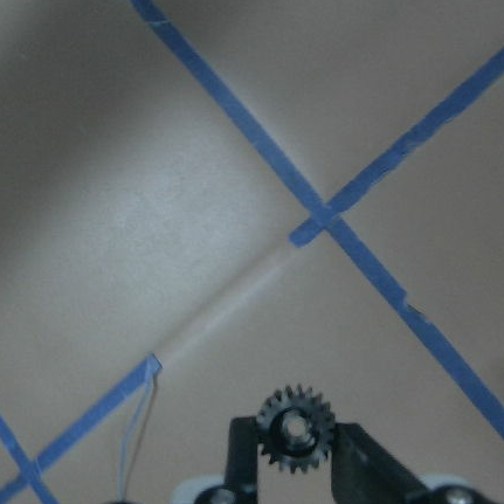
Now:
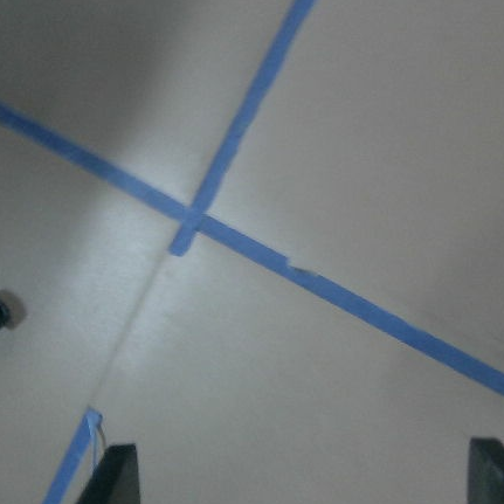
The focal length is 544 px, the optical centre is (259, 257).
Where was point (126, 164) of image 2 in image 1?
[279, 136]
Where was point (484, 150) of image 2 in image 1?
out of view
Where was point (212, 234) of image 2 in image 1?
[339, 238]
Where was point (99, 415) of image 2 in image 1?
[160, 366]
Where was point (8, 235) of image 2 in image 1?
[136, 159]
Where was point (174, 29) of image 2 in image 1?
[385, 17]
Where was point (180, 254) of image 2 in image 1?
[299, 244]
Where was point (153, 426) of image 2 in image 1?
[206, 396]
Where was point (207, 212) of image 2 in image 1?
[342, 215]
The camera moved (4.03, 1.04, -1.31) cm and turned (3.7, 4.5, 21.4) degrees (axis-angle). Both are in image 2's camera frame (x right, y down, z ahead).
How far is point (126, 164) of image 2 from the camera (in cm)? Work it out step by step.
Same point in image 1: (279, 136)
Lens distortion: small
With the camera's turn undone = (279, 136) rotated by (-3.7, -4.5, -21.4) degrees = (199, 180)
Parallax in x = 199 - 126 = 73 px
Pixels from centre = 199 - 259 = -60 px
Depth = (focal length * move right - pixels from centre * move ahead) / parallax = (544 * 4.03 - (-60) * (-1.31)) / 73 = (2192.32 - 78.6) / 73 = 2113.72 / 73 = 29.0 cm
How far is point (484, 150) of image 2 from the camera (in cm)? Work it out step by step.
Same point in image 1: out of view, so can't triangulate
Estimated depth: about 25.3 cm
